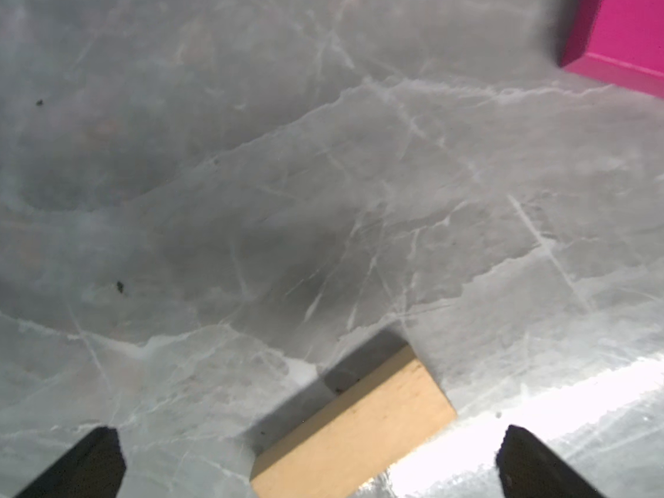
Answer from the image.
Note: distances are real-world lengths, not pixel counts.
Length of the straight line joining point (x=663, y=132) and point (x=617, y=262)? about 4.6 centimeters
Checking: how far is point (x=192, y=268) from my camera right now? about 15.5 centimeters
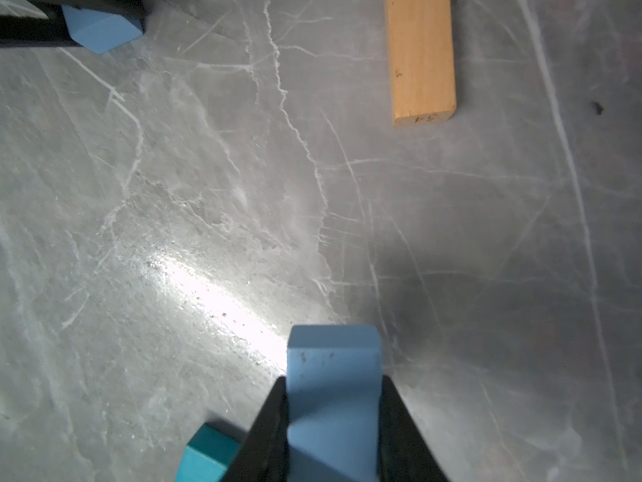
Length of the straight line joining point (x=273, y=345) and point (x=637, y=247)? about 17.0 centimeters
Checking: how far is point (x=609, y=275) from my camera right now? about 12.2 centimeters
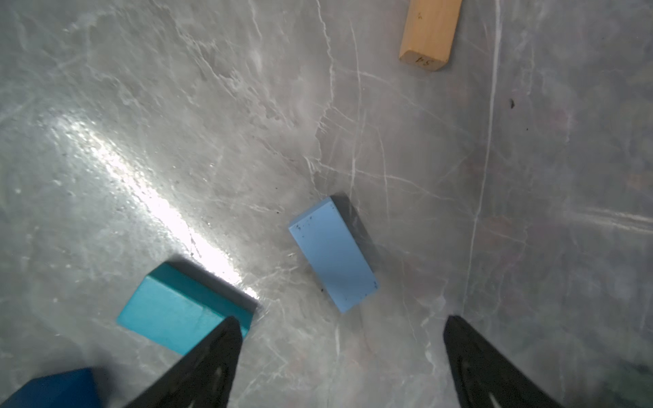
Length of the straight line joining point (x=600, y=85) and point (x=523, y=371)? about 22.0 centimeters
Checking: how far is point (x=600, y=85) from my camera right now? about 16.7 centimeters
